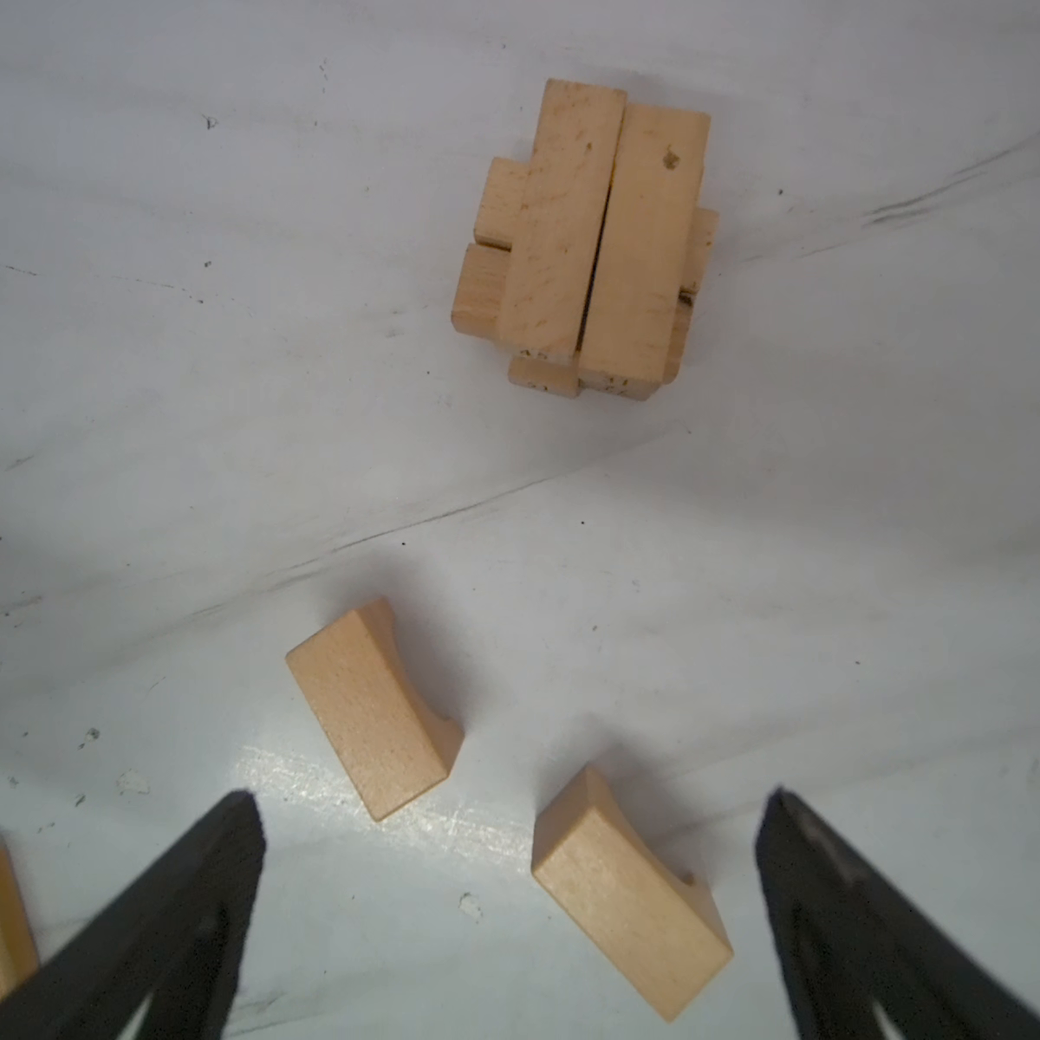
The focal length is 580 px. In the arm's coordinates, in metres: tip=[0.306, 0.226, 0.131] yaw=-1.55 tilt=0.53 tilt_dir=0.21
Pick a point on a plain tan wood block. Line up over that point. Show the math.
Plain tan wood block: at (645, 915)
Where the gripper would land: (537, 657)
Error right in the image: about 0.035 m
Error up in the image: about -0.067 m
Image right, in the arm's axes = (cos(yaw), sin(yaw)) = (cos(-1.55), sin(-1.55)) = (0.021, -1.000)
Image up, in the arm's axes = (-sin(yaw), cos(yaw)) = (1.000, 0.021)
Move = error right * image right + error up * image up = 0.035 * (0.021, -1.000) + (-0.067) * (1.000, 0.021) = (-0.066, -0.036) m
Target = tip + move = (0.306, 0.226) + (-0.066, -0.036) = (0.240, 0.190) m
Distance to move = sqrt((-0.066)^2 + (-0.036)^2) = 0.075 m
Lined up already (within 0.02 m)? 0.075 >= 0.02, so no
